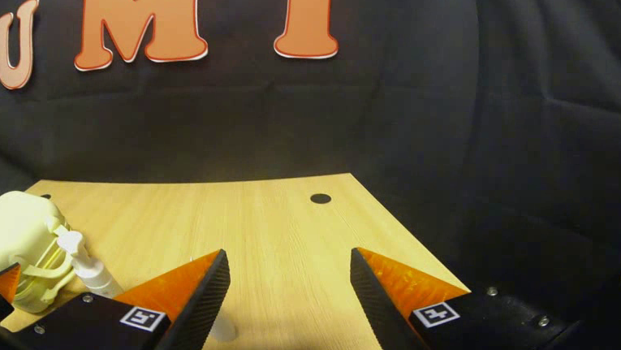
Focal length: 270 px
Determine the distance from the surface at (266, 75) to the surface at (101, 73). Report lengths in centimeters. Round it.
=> 43 centimeters
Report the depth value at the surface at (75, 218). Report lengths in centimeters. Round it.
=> 45 centimeters
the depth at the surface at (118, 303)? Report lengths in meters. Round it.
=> 0.07 meters
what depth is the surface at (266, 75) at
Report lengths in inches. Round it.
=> 23 inches
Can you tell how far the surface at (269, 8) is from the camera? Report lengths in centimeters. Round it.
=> 48 centimeters
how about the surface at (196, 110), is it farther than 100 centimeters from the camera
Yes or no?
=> no
